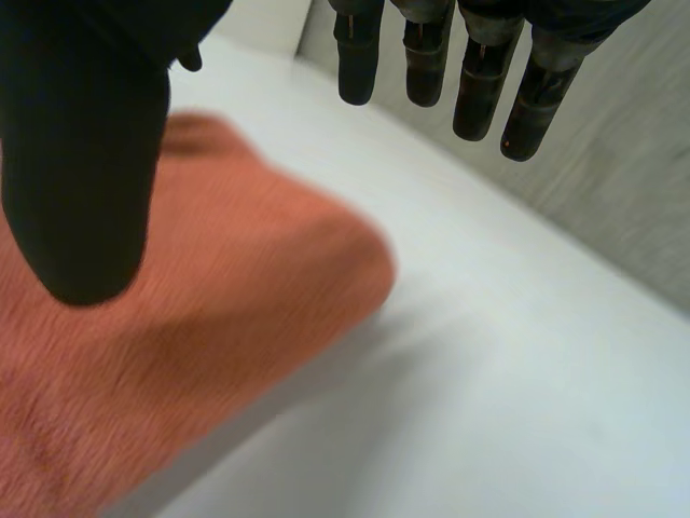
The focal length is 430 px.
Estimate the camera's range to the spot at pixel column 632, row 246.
20.9 in
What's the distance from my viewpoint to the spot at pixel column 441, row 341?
10.8 in
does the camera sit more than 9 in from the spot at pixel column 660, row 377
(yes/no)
Yes
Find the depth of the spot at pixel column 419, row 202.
18.0 in
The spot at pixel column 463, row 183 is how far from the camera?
22.8 in
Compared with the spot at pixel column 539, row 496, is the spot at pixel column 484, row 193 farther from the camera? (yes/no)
Yes
